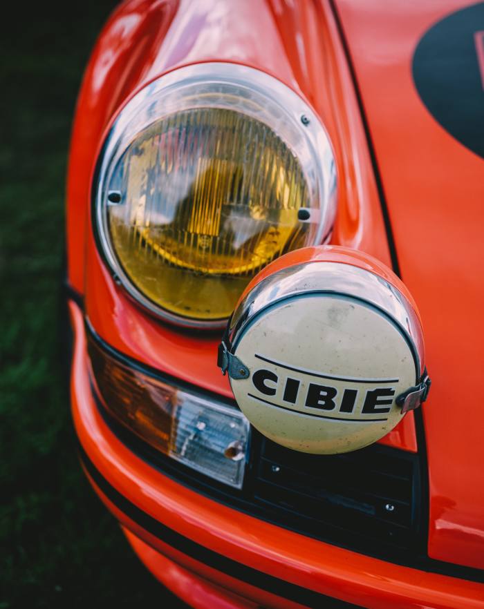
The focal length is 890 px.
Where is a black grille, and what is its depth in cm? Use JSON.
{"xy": [343, 494], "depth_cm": 69.4}
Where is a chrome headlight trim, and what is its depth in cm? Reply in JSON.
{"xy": [216, 95], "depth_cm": 72.5}
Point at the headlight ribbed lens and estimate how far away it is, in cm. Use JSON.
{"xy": [209, 188], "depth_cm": 72.1}
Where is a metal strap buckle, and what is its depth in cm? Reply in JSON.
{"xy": [415, 394], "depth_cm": 63.1}
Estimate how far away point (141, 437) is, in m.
0.758
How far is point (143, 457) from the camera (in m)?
0.757
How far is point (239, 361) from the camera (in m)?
0.639
